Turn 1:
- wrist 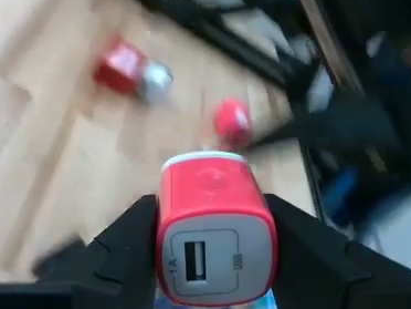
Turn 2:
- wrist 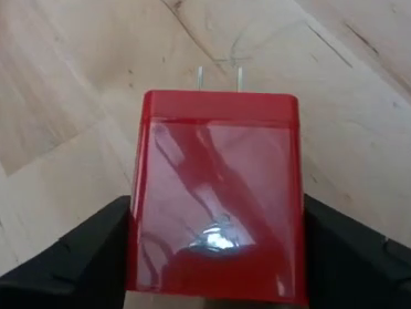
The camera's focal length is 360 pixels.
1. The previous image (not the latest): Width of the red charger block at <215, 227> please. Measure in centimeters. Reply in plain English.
Around 2.7 centimeters, I'd say.
